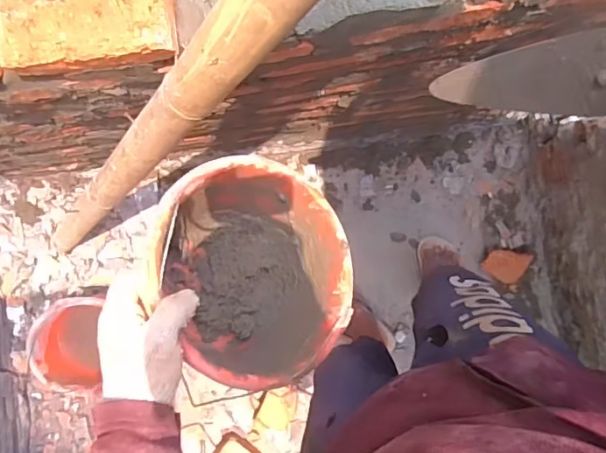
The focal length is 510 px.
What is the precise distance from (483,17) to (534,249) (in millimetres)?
792

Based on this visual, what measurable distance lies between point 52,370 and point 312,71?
988 millimetres

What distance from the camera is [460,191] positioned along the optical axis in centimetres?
124.2

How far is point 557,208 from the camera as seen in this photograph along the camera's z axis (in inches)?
43.83

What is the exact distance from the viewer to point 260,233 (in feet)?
2.186

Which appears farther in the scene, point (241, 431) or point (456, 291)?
point (241, 431)

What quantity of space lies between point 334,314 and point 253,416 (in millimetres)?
834

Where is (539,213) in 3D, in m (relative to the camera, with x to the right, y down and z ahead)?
(0.549, -0.031, 1.207)

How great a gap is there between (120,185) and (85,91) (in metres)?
0.144

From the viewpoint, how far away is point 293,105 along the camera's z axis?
922 mm

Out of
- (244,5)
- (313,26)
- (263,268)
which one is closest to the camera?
(244,5)

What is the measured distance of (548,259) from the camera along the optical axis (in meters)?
1.210

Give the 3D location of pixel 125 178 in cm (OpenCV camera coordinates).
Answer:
(-24.8, -6.7, 70.1)

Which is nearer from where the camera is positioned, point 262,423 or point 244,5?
point 244,5

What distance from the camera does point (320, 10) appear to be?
0.557 m

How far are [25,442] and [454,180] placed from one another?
4.219ft

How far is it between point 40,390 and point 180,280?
37.45 inches

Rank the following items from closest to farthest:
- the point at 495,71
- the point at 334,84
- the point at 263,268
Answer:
1. the point at 495,71
2. the point at 263,268
3. the point at 334,84

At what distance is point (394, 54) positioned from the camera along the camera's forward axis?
68.9cm

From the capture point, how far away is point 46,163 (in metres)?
1.104

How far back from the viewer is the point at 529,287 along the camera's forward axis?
50.10 inches

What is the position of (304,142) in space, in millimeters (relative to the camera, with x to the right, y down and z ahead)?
(3, -201, 1202)
